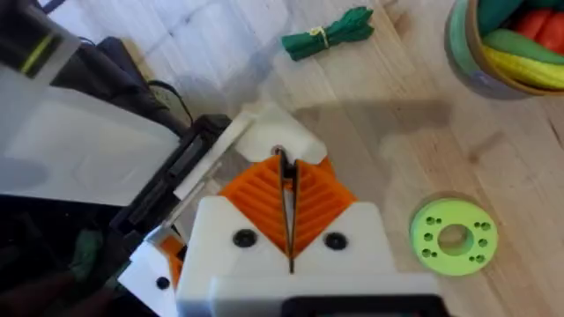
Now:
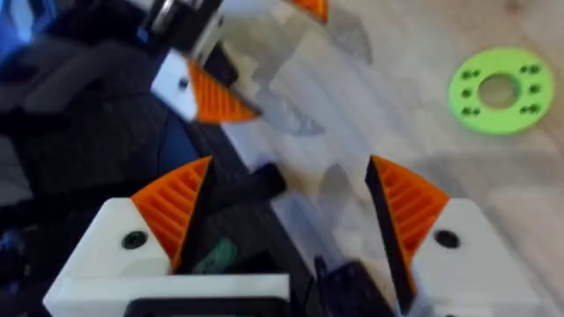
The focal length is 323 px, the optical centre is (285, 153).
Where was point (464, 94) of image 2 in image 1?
[427, 237]
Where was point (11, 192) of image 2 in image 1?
out of view
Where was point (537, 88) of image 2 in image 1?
[484, 241]
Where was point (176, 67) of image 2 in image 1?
[152, 259]
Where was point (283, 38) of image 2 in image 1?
hidden
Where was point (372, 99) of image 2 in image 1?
hidden
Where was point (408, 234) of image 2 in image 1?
on the gripper
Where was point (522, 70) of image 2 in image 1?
[475, 225]
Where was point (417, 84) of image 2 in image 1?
[383, 212]
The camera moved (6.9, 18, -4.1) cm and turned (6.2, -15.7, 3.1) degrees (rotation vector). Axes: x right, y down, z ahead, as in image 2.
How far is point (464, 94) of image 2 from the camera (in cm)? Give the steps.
Match in image 1: (427, 237)
Lens distortion: small
With the camera's turn undone = (427, 237) rotated by (-6.2, 15.7, -3.1) degrees = (566, 284)
Disparity in y = 284 - 94 = 190 px
Pixels from centre = 284 - 153 = 131 px
Depth = (focal length × move down - pixels from centre × move ahead) / disparity = (323 × 18 - 131 × (-4.1)) / 190 = (5814 - (-537.1)) / 190 = 6351.1 / 190 = 33.4 cm
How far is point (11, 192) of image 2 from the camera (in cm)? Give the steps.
Match in image 1: out of view, so can't triangulate
Depth by eye ≈ 199.6 cm
